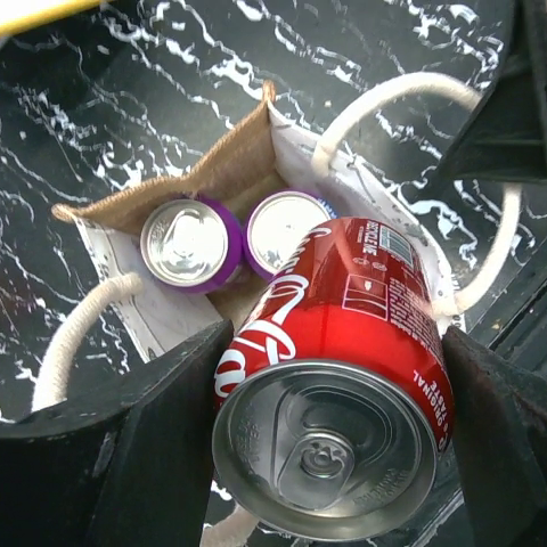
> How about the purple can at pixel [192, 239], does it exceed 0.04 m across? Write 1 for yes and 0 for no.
1
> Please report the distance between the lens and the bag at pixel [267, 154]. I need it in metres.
0.319 m.
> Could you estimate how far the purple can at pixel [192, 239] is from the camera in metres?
0.276 m.
